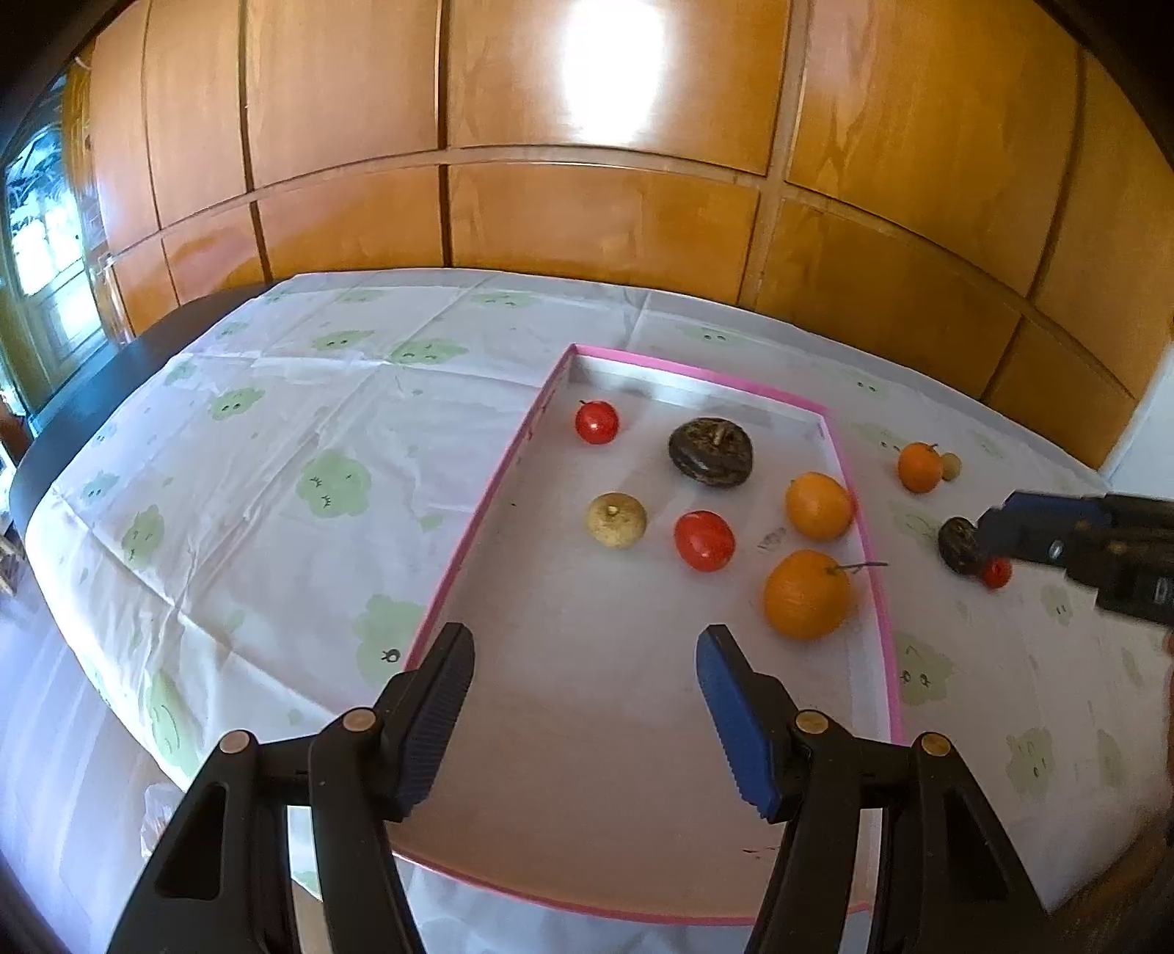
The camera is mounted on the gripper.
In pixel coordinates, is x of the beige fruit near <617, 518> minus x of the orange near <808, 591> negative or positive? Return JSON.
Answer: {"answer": "negative"}
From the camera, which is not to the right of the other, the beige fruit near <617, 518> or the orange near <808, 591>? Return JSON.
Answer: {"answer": "the beige fruit"}
